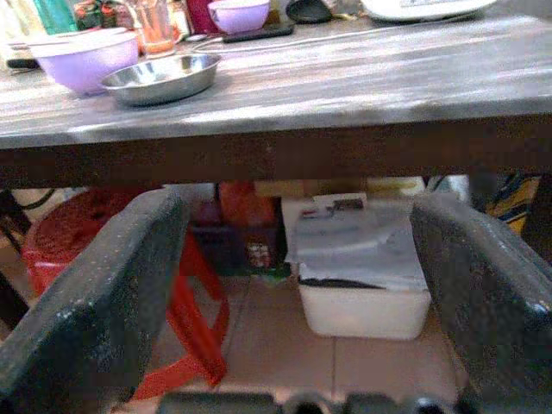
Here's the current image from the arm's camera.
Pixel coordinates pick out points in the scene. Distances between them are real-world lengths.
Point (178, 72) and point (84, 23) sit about 53.5 cm from each other.
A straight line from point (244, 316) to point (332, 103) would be 82.2 cm long.
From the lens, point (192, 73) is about 39.7 cm away.
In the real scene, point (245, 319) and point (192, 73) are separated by 78.2 cm, point to point.
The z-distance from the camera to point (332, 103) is 33.1 cm.
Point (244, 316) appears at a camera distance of 101.9 cm.
